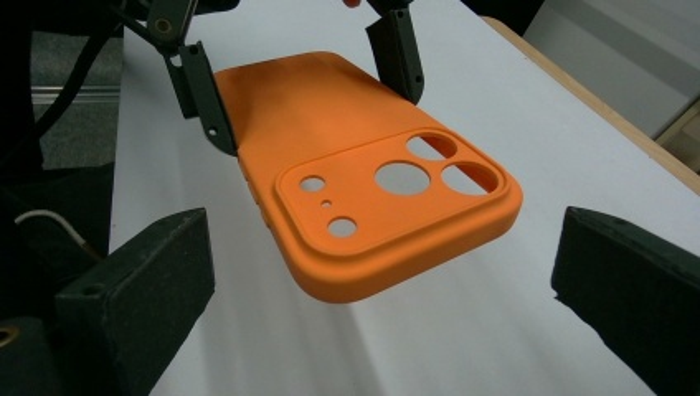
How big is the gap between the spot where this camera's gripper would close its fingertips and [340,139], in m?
0.033

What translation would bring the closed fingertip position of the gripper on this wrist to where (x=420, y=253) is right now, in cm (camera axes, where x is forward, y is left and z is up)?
(-2.0, -0.9, -0.8)

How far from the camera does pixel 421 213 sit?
0.319 feet

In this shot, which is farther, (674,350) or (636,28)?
(636,28)

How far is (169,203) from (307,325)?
0.111 meters

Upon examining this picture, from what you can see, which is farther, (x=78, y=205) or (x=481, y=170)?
(x=78, y=205)

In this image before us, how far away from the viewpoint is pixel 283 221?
9.9 centimetres

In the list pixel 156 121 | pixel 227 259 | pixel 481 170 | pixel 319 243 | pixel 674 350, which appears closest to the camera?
pixel 674 350

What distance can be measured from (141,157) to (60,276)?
0.109 metres

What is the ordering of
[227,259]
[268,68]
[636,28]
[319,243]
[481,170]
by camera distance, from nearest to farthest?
[319,243] < [481,170] < [268,68] < [227,259] < [636,28]

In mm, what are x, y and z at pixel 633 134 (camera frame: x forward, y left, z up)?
(460, -367, 82)

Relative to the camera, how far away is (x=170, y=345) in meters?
0.069

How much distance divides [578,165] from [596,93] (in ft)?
4.369

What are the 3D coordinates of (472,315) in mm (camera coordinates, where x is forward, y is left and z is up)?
(208, -72, -69)

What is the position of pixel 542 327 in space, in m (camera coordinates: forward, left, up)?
(0.213, -0.115, -0.078)

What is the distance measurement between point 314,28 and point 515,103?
9.78 inches

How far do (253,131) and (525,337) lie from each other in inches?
7.39

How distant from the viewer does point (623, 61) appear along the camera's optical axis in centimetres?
129.1

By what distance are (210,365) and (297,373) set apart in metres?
0.040

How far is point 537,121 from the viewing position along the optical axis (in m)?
0.389

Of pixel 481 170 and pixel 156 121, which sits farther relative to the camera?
pixel 156 121

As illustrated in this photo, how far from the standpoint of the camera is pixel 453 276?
0.737 ft

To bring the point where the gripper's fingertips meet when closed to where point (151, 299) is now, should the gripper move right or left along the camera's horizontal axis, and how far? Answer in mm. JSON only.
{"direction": "left", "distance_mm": 43}

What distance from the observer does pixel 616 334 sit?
7.3 cm

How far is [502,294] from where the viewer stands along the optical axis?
223 millimetres

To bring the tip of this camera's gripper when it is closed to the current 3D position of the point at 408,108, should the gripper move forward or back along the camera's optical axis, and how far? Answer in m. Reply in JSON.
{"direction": "forward", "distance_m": 0.034}

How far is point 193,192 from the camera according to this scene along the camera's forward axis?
22.5 centimetres
